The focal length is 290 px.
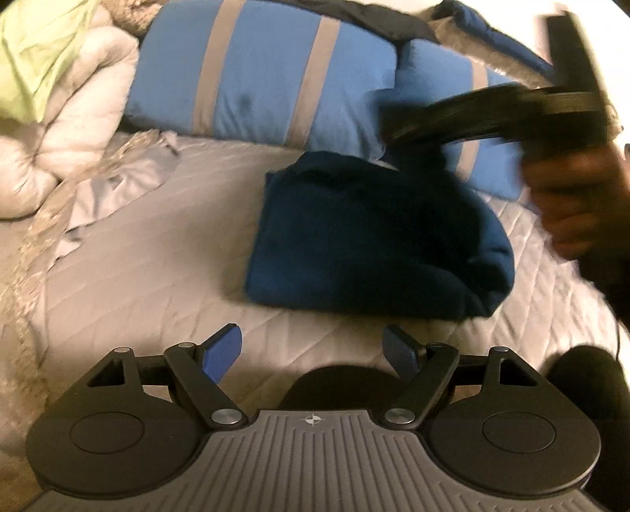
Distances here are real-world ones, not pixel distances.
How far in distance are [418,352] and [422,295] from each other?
0.175m

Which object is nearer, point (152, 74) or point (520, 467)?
point (520, 467)

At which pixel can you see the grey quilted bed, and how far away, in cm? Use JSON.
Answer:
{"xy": [149, 259], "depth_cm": 26.9}

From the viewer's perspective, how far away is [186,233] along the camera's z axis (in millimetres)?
313

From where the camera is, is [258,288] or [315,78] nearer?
[258,288]

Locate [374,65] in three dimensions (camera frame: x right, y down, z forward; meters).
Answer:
(0.130, -0.409, 0.498)

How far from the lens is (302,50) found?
1.511ft

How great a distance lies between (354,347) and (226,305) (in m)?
0.115

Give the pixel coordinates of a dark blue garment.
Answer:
(374,240)

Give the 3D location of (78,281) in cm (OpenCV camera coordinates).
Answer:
(-23.1, 1.8, 22.2)

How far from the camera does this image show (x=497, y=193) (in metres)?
0.596

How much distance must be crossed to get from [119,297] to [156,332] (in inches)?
2.19

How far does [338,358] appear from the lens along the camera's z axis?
0.226 meters

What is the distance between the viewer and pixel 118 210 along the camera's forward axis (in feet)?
1.044

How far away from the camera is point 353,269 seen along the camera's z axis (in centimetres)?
26.2

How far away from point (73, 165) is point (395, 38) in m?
0.676

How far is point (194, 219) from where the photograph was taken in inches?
13.20

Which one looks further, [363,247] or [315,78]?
[315,78]

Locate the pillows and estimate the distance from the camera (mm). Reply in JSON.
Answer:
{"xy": [267, 75], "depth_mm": 469}

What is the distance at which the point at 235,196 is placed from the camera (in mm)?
395
